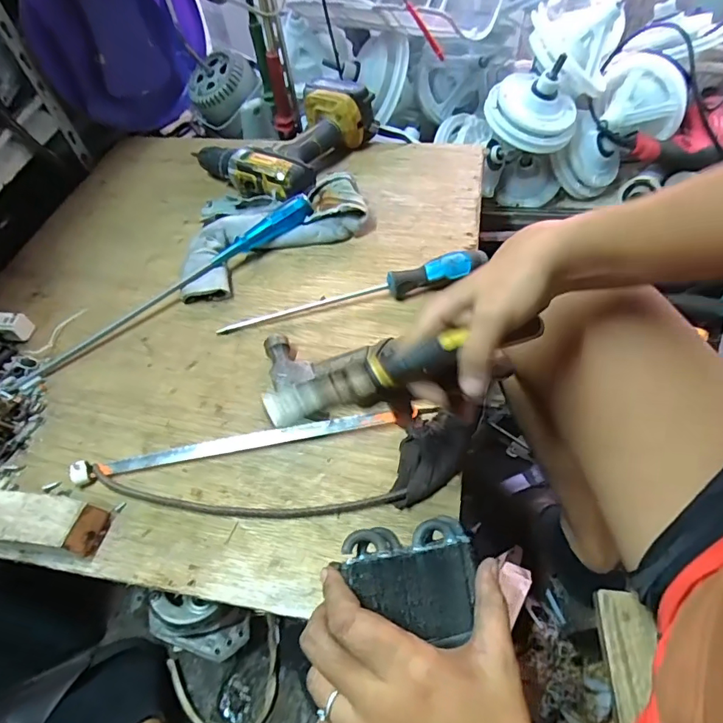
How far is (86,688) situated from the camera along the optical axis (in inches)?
22.69

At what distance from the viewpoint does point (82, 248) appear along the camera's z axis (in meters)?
0.63

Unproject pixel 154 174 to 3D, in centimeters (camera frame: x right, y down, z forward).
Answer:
(-31.0, -28.1, 71.4)

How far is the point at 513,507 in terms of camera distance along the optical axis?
67.1cm

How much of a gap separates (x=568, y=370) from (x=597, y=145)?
613 millimetres

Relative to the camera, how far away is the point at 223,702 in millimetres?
614

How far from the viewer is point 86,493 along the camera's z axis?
1.413 ft

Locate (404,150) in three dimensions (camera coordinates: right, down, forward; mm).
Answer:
(64, -317, 714)

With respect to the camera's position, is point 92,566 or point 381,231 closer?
point 92,566

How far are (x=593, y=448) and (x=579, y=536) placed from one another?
191mm

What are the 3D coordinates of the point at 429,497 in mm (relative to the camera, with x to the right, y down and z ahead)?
(58, 115, 404)

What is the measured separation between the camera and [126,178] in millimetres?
716

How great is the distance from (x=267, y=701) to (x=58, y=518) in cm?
38.6

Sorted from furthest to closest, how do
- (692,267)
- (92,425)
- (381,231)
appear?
(381,231) → (92,425) → (692,267)

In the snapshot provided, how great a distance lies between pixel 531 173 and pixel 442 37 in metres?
0.26

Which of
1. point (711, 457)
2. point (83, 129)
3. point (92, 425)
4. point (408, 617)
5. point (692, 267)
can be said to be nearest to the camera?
point (408, 617)

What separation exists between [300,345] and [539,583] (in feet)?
1.53

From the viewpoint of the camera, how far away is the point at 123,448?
45.3 centimetres

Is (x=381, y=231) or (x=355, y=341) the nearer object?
(x=355, y=341)

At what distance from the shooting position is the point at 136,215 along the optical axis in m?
0.66

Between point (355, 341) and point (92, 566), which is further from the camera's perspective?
point (355, 341)

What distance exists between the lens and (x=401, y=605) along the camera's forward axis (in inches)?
10.45
